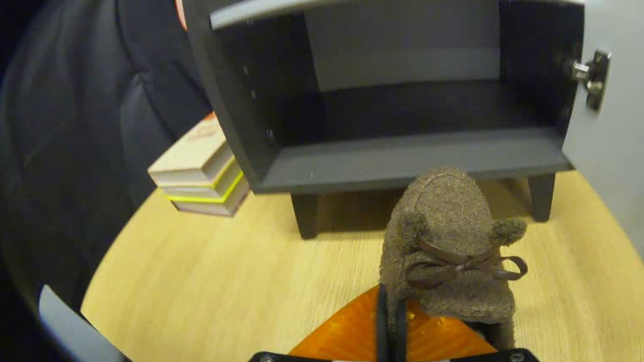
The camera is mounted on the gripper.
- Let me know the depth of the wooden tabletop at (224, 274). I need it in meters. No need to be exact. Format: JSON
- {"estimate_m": 0.36}
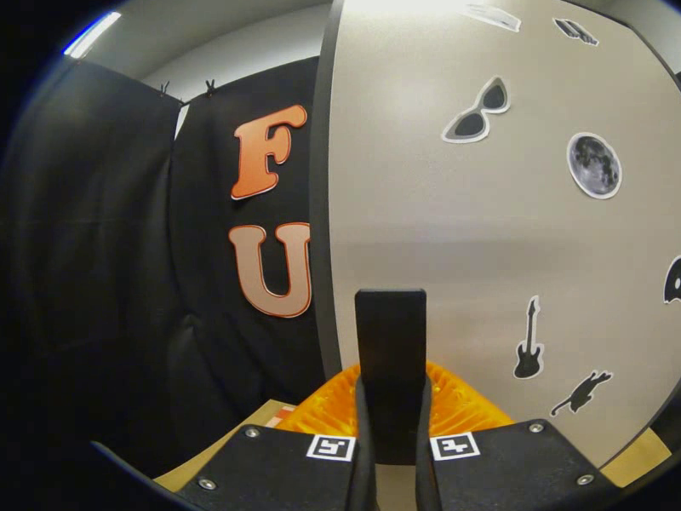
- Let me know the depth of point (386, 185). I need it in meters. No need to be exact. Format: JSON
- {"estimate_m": 0.14}
